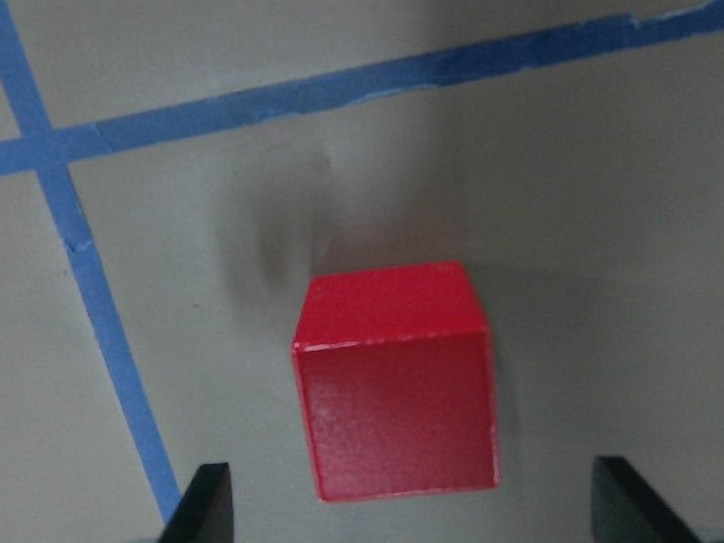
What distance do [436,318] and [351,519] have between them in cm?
11.1

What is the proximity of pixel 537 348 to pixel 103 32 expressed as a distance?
0.543 feet

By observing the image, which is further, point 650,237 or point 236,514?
point 236,514

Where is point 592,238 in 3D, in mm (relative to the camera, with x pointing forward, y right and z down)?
(186, 72, -10)

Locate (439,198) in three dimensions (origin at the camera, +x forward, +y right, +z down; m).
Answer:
(0.182, 0.024, -0.023)

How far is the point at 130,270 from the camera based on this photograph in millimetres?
191

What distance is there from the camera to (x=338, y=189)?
18.2cm

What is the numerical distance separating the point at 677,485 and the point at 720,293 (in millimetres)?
75

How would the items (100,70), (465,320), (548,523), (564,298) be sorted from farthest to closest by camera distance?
(548,523)
(564,298)
(100,70)
(465,320)

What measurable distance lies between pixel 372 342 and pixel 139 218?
3.53 inches

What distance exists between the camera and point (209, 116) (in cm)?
17.5

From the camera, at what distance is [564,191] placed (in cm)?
18.1

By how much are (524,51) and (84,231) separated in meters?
0.144

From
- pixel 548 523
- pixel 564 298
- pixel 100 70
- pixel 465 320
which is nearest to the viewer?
pixel 465 320

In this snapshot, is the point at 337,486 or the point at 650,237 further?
the point at 650,237

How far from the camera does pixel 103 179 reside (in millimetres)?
181

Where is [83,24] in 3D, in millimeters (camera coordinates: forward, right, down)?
(167, -79, -70)

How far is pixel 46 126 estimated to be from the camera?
0.176 meters

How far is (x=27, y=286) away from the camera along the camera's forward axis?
0.194 metres

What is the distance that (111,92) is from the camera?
0.173 m

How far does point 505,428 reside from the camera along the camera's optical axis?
20.9 centimetres

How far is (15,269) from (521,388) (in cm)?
17.3

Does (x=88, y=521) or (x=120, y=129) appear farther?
(x=88, y=521)
